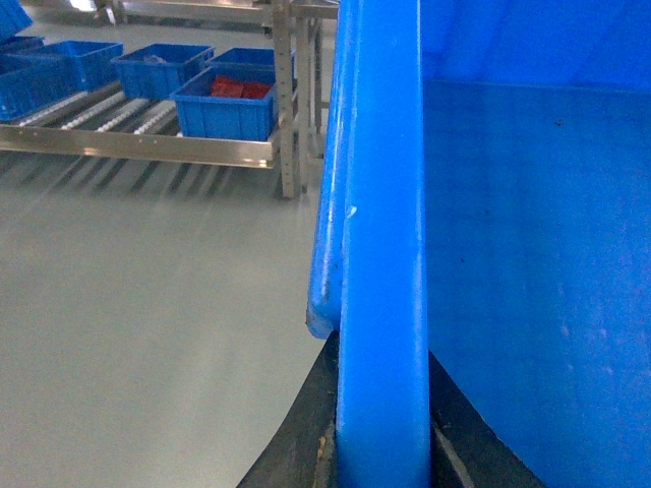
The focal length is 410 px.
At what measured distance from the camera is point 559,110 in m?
0.29

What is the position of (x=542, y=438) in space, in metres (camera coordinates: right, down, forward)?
(0.108, 0.097, 0.213)

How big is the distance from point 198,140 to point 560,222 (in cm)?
139.7

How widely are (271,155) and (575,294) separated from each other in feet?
4.38

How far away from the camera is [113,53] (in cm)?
200.5

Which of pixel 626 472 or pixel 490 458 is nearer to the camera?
pixel 490 458

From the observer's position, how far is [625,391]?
224mm

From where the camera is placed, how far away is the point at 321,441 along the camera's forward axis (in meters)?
0.07

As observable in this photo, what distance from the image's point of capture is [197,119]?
1428 mm

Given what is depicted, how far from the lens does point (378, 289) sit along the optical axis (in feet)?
0.24

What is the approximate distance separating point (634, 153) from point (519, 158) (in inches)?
3.12

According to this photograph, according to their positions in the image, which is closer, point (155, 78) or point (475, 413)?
point (475, 413)

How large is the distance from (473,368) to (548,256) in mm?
85

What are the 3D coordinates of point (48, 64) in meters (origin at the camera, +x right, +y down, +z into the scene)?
(-1.188, -0.784, 1.694)

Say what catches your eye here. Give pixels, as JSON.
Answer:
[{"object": "metal roller shelf", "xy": [141, 143]}]

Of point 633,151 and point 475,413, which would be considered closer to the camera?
point 475,413

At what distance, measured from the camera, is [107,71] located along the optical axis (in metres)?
1.96

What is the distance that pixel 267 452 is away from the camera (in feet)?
0.21
